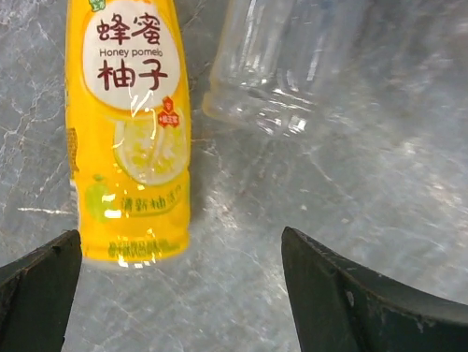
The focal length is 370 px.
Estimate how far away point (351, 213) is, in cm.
22.3
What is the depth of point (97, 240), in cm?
19.3
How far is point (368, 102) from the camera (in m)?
0.21
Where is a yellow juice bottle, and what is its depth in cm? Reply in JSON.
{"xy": [127, 84], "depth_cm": 17.8}
